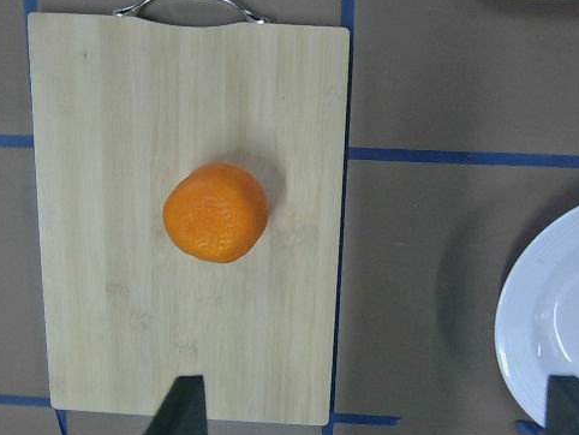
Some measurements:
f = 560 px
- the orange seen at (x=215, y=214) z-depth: 0.383 m
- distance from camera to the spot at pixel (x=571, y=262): 0.434 m
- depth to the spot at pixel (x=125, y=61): 0.431 m
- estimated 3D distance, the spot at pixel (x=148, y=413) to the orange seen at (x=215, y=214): 0.220 m
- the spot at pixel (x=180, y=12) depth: 0.426 m
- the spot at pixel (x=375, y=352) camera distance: 0.484 m
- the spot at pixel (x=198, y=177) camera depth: 0.395 m
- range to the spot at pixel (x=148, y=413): 0.496 m
